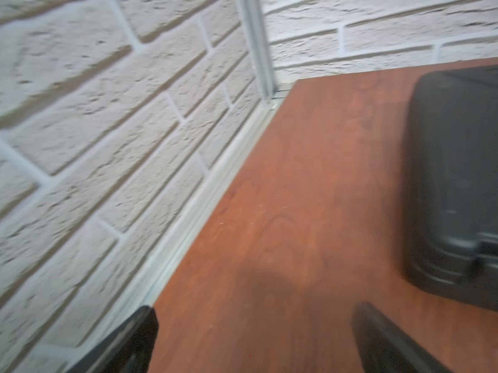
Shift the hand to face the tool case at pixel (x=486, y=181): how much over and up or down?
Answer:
right: 130 millimeters, then up: 39 millimeters
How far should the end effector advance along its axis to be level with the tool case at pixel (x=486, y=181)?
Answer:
roughly 45 millimeters
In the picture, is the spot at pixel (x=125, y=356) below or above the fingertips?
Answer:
below
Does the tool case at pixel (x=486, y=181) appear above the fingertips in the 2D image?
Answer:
yes
